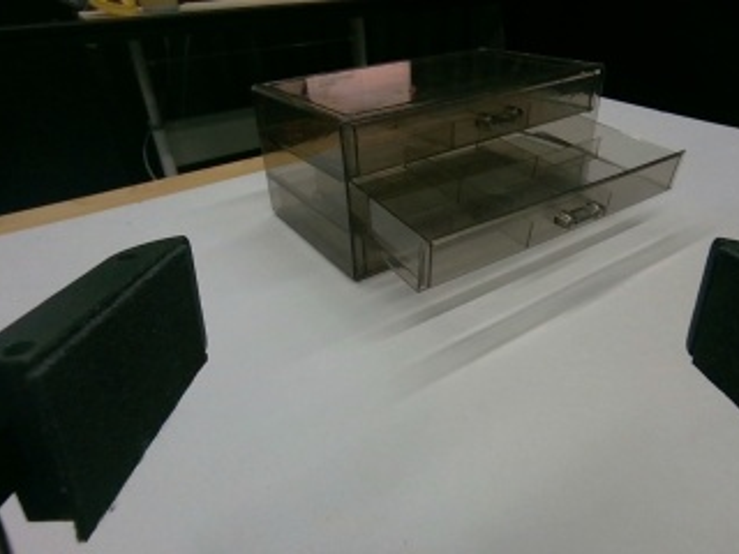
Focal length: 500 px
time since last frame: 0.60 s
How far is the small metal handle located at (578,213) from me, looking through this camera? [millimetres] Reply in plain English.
The small metal handle located at (578,213) has a depth from the camera of 303 millimetres.
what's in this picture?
A smoky see-through drawer unit with its lower drawer pulled open sits on a white tabletop, with dark gripper fingers at the left and right edges.
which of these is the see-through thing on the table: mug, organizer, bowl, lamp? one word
Organizer
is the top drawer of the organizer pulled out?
No, it's shut.
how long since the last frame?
It's been 0.60 s since the last frame.
